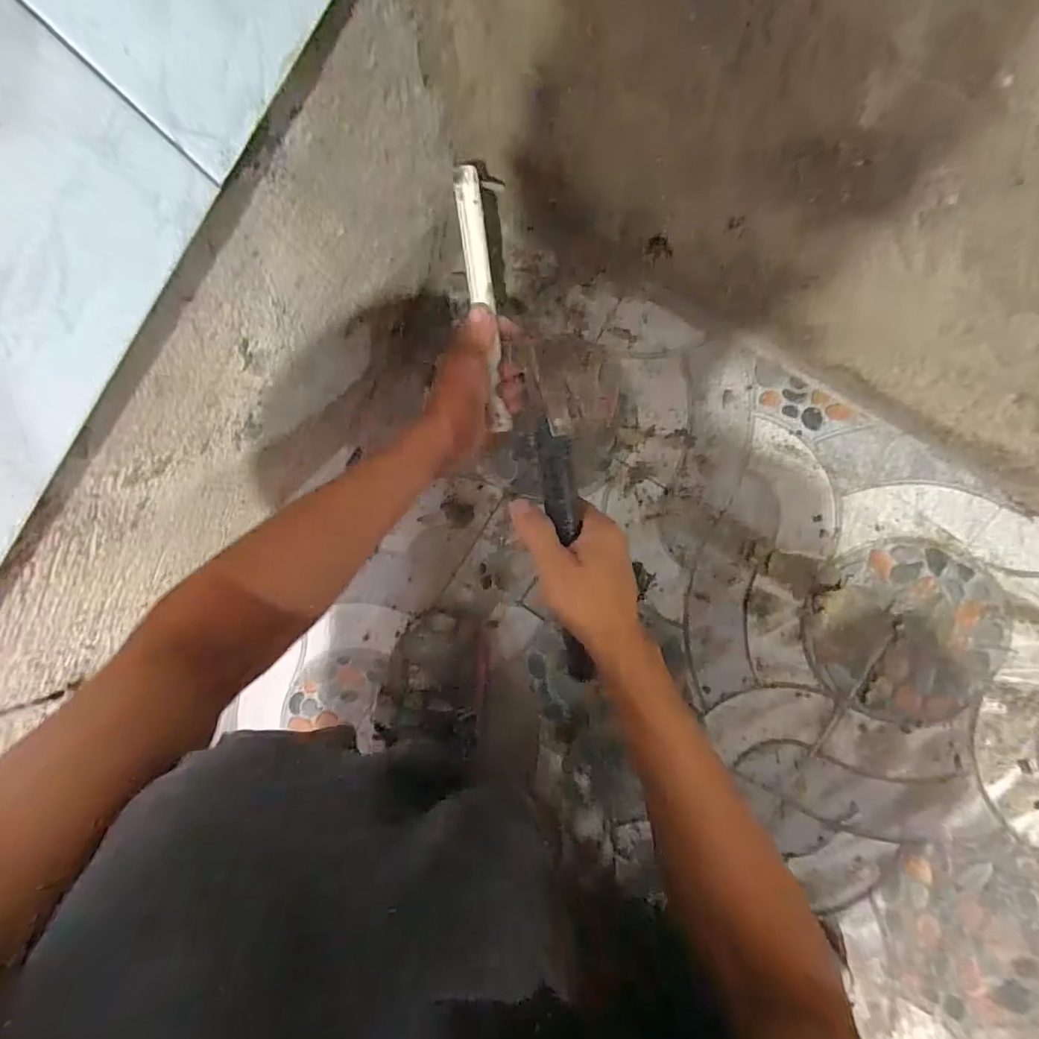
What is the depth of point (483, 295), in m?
0.463
